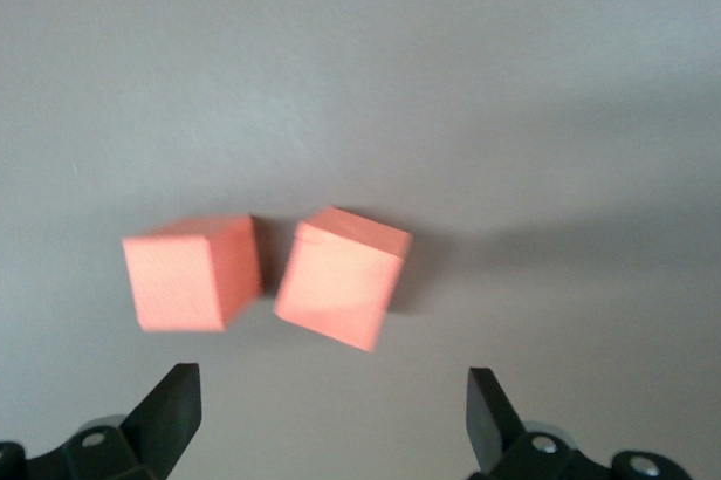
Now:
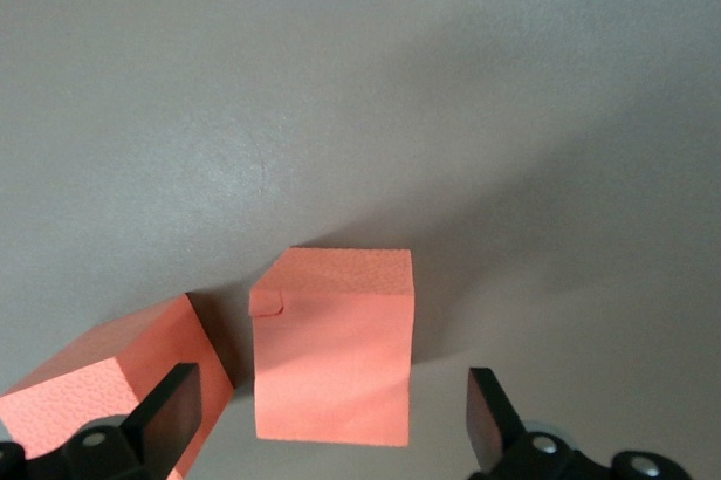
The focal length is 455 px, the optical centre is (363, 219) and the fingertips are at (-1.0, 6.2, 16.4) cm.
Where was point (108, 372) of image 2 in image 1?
[199, 247]
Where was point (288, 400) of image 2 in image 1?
[301, 297]
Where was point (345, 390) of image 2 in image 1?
[338, 302]
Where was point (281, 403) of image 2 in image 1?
[296, 297]
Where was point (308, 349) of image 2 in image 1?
[325, 270]
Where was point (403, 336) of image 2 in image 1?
[385, 280]
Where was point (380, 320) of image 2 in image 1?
[377, 267]
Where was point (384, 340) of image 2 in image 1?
[374, 280]
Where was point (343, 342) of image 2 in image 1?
[347, 272]
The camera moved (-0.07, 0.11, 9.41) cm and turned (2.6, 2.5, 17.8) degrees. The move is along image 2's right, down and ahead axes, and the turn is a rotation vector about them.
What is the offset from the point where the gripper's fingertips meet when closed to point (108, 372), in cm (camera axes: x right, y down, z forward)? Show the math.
In image 1: (199, 247)
Lens distortion: small
With the camera's turn undone = (199, 247) rotated by (-2.6, -2.5, -17.8) degrees = (196, 321)
Disparity in x = 196 - 108 = 88 px
Pixels from centre = 196 - 363 = -167 px
Depth = (focal length * move right - pixels from centre * move ahead) / disparity = (455 * (-0.07) - (-167) * 9.41) / 88 = (-31.85 - (-1571.47)) / 88 = 1539.62 / 88 = 17.5 cm
Right of the camera = (x - centre x) * depth / focal length = (108 - 363) * 17.5 / 455 = -9.8 cm
Down from the camera = (y - centre y) * depth / focal length = (372 - 219) * 17.5 / 455 = 5.9 cm
Offset = (right, down, depth) - fingertips = (-9.8, 5.9, 17.5) - (-1.0, 6.2, 16.4) = (-8.8, -0.3, 1.1) cm
Between the fingers? no
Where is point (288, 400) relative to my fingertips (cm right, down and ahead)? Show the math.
In image 1: (301, 297)
Lens distortion: small
With the camera's turn undone = (301, 297) rotated by (-2.6, -2.5, -17.8) degrees = (311, 337)
Disparity in y = 337 - 400 = -63 px
Pixels from centre = 337 - 219 = 118 px
Depth = (focal length * move down - pixels from centre * move ahead) / disparity = (455 * 0.11 - 118 * 9.41) / (-63) = (50.05 - 1110.38) / (-63) = -1060.33 / (-63) = 16.8 cm
Right of the camera = (x - centre x) * depth / focal length = (288 - 363) * 16.8 / 455 = -2.8 cm
Down from the camera = (y - centre y) * depth / focal length = (400 - 219) * 16.8 / 455 = 6.7 cm
Offset = (right, down, depth) - fingertips = (-2.8, 6.7, 16.8) - (-1.0, 6.2, 16.4) = (-1.8, 0.5, 0.4) cm
Between the fingers? yes
